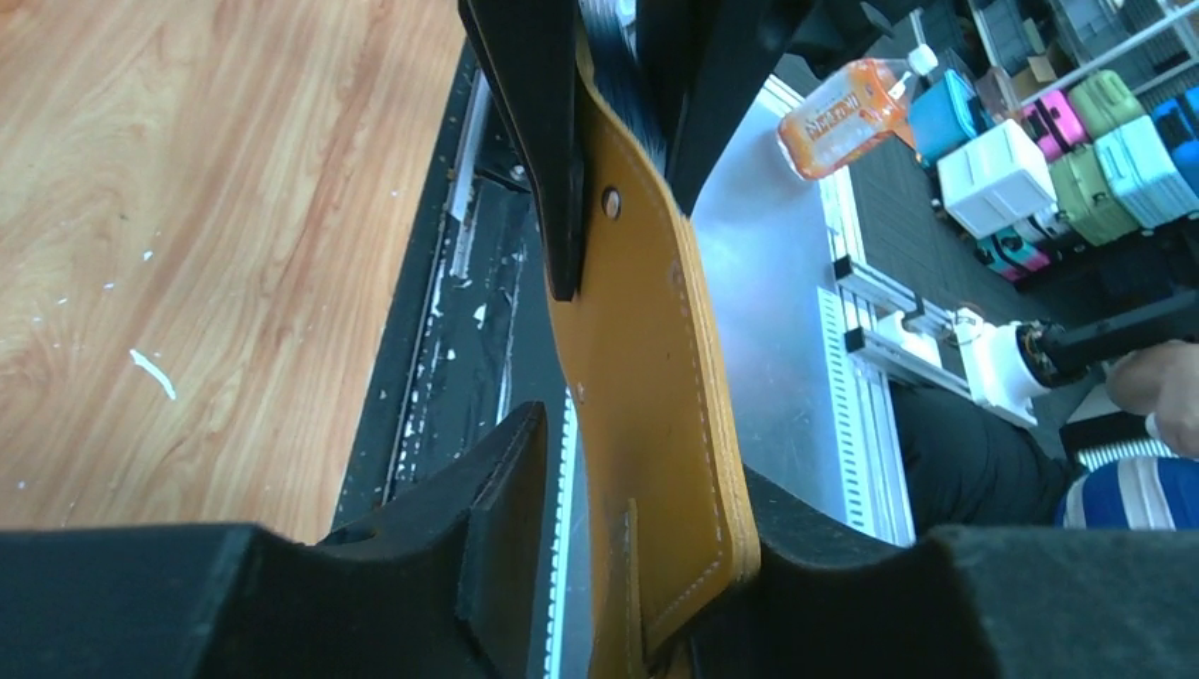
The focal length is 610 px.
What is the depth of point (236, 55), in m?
0.423
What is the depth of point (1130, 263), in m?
3.729
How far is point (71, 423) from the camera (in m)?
0.300
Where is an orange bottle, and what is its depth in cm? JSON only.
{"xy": [847, 116], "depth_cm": 76.1}
